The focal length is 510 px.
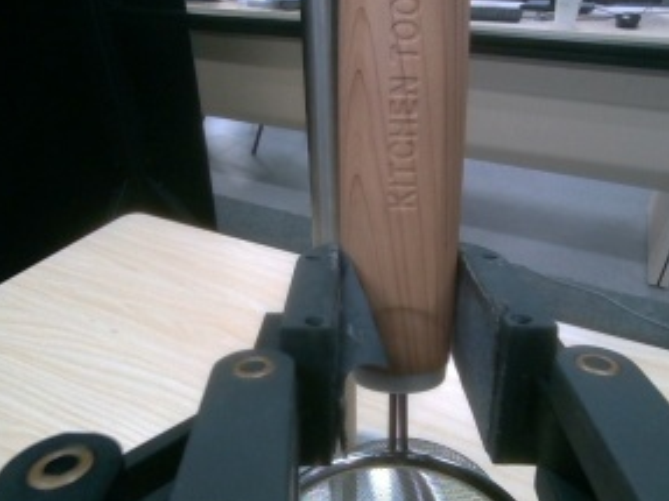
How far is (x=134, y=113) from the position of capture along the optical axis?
54.26 inches

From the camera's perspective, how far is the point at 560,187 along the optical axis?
2.072 meters

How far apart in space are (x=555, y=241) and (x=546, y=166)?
0.381 meters

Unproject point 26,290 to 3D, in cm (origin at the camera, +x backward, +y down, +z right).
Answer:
(-57.5, 4.5, -34.4)

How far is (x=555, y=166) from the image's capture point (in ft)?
4.765

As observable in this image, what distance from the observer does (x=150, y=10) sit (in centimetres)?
125.3

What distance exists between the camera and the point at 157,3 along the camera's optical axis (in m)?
1.292

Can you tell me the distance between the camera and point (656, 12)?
143.1 cm

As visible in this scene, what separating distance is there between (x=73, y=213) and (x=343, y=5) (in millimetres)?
1413

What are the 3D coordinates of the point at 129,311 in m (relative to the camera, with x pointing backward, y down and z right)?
(-0.537, 0.064, -0.215)

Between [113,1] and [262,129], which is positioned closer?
[113,1]

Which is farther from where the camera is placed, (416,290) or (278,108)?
(278,108)

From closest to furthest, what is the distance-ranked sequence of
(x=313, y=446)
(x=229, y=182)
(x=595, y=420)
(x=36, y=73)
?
(x=595, y=420) → (x=313, y=446) → (x=36, y=73) → (x=229, y=182)

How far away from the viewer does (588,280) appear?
1.554 m

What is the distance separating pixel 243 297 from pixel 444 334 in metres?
0.466

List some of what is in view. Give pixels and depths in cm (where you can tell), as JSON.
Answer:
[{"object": "pole", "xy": [320, 101], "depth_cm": 20.1}, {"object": "mesh bowl", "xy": [406, 490]}]

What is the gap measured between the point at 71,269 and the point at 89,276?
3.0 centimetres

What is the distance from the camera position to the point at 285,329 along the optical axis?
2.96 inches
